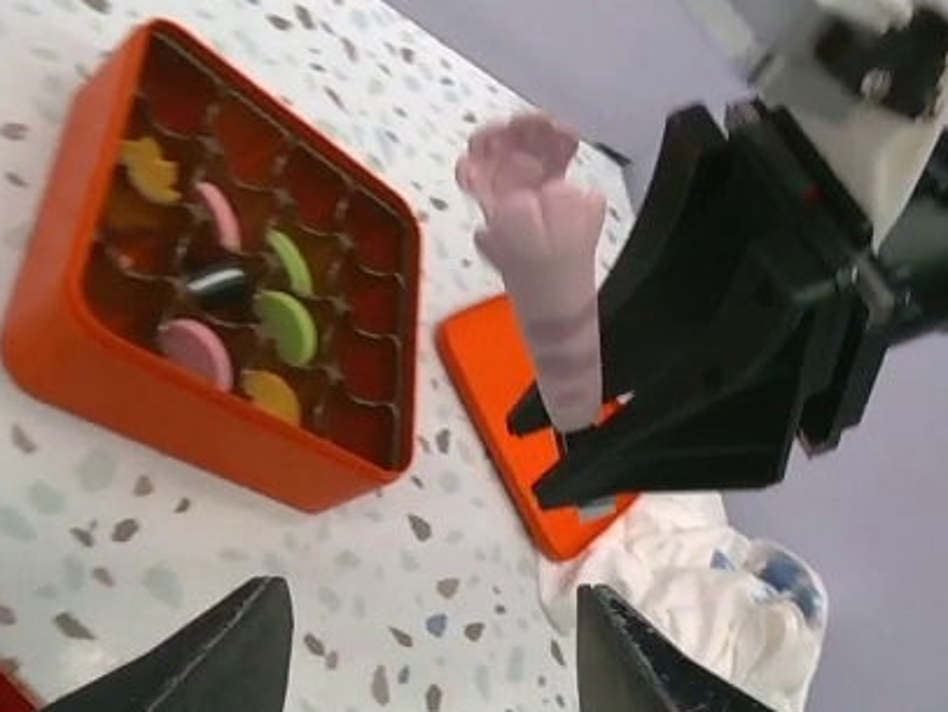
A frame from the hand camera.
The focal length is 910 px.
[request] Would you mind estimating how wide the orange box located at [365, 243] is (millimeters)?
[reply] 192
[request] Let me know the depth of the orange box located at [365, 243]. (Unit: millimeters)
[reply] 513
